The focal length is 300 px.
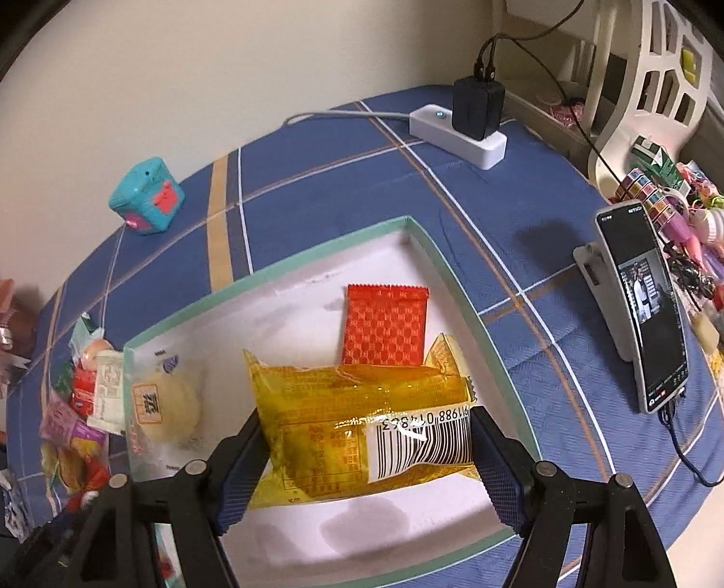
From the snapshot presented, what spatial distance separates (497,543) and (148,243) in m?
0.489

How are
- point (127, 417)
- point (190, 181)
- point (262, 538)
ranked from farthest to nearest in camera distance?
point (190, 181), point (127, 417), point (262, 538)

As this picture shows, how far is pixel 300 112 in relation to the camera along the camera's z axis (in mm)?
393

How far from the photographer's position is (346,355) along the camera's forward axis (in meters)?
0.199

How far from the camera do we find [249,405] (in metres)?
0.198

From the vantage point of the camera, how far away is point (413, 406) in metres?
0.094

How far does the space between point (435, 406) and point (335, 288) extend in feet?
0.505

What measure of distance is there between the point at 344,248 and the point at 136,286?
0.897 feet

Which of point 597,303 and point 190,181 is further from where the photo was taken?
point 190,181

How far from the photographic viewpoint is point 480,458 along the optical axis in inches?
3.33

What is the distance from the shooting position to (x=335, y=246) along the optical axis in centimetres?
22.8

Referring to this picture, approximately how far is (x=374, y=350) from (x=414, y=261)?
3.20 inches

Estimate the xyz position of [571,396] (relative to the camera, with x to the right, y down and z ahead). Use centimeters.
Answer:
(15.0, 6.9, 16.3)

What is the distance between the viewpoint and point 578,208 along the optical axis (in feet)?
0.802

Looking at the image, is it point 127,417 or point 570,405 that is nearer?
point 570,405

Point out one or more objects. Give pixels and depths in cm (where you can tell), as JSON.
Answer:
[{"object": "red patterned packet", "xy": [387, 324], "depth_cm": 20.5}, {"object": "white power strip", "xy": [465, 147], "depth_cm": 28.3}, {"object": "teal cube toy", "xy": [146, 196], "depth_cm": 28.7}, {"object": "stand", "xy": [608, 303], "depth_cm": 18.7}, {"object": "clear-wrapped pale bun", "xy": [170, 403]}, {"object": "yellow snack packet", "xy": [358, 422], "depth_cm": 8.7}]

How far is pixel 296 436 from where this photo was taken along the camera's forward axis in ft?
0.275

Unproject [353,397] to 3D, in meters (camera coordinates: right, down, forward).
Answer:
(-0.003, 0.034, 0.093)
